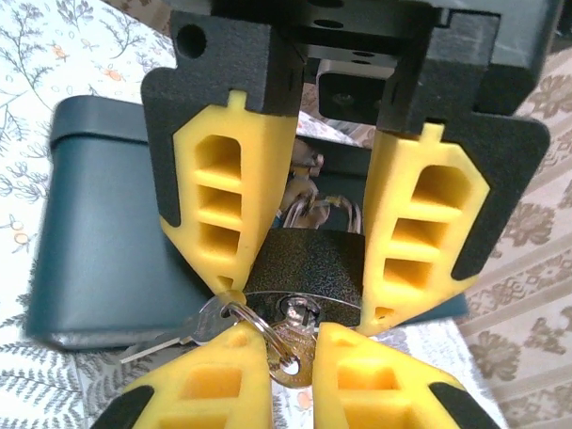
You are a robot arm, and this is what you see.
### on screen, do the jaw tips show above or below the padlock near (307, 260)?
below

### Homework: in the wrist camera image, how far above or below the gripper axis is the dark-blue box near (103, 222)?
up by 0.020 m

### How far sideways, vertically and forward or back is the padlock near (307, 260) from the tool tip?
right by 0.005 m / up by 0.017 m / forward by 0.013 m

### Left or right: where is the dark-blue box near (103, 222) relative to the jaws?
left

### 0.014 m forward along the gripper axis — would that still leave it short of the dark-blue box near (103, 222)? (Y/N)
Y

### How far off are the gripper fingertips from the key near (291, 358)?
roughly 0.006 m

